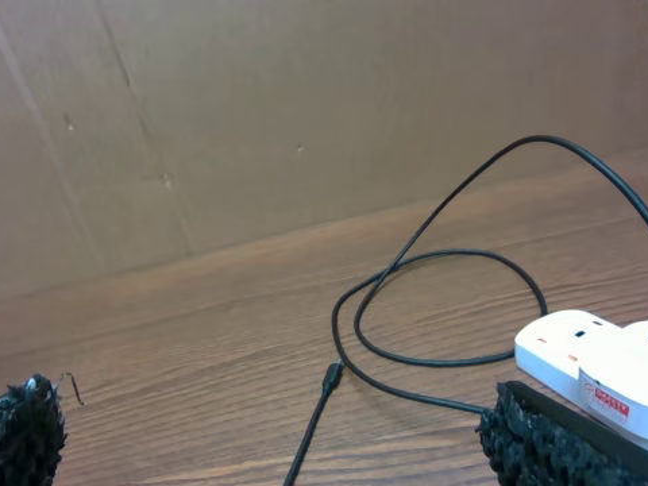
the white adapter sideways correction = right by 18.4cm
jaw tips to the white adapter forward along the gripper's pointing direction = 10.1cm
